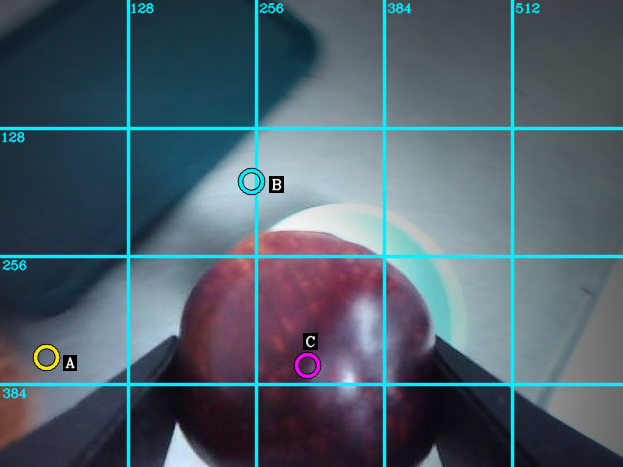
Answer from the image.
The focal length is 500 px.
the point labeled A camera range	27.4 cm
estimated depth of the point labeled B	33.2 cm
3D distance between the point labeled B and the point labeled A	15.7 cm
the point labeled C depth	9.1 cm
